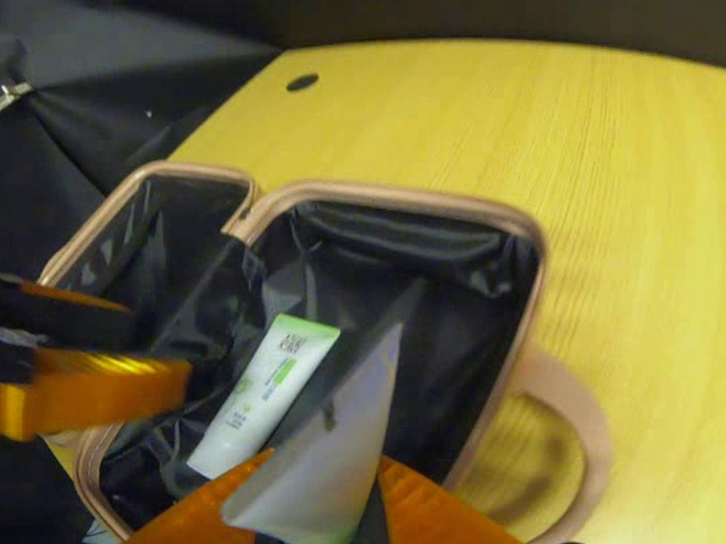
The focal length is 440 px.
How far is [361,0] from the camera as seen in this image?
1.670 feet

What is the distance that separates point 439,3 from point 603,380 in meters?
0.54

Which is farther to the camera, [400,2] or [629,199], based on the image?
[400,2]

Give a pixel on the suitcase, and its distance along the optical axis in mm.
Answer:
[312, 312], 335 mm

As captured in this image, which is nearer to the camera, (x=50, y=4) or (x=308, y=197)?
(x=308, y=197)

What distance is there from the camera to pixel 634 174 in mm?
323

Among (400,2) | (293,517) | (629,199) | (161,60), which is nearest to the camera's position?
(293,517)

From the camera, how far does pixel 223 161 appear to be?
56.9 centimetres

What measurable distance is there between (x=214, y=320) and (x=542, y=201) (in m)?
0.29

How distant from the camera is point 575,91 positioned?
40.7 cm

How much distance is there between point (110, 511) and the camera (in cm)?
19.5

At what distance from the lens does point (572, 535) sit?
168mm

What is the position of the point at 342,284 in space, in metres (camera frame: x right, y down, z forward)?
(-0.016, 0.011, 0.340)

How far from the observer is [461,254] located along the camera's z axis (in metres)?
0.28

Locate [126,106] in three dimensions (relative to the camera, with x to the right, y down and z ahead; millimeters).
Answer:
(-475, -390, 719)

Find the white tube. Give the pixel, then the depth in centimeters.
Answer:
(265, 394), 28.9 centimeters

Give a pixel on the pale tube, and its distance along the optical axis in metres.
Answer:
(325, 439), 0.094 metres

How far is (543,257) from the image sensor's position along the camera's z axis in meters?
0.23

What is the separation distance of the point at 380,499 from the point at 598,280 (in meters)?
0.25

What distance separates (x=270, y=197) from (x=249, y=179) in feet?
0.15
